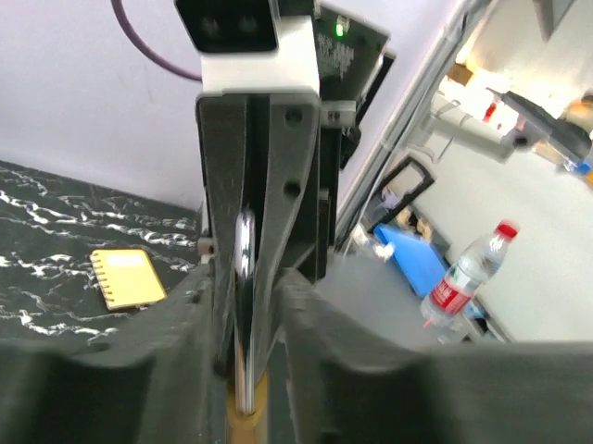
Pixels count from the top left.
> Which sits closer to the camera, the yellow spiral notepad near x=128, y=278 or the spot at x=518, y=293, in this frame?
the yellow spiral notepad near x=128, y=278
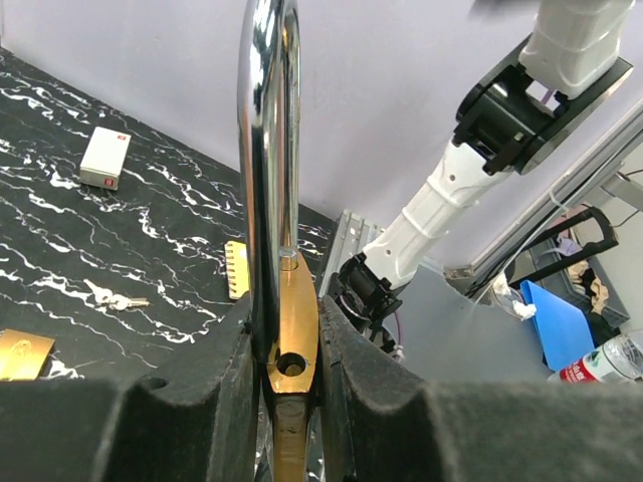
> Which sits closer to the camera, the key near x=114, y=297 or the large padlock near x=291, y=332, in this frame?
the large padlock
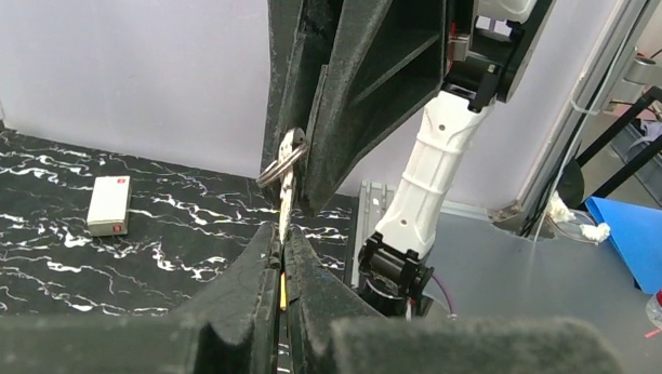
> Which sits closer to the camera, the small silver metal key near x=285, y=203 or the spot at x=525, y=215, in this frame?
the small silver metal key near x=285, y=203
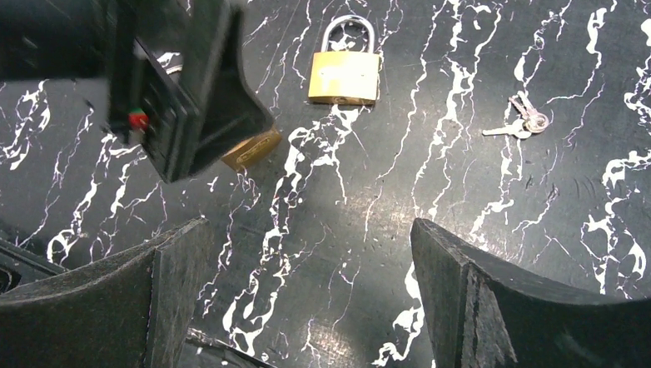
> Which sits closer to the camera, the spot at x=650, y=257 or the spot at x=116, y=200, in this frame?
the spot at x=650, y=257
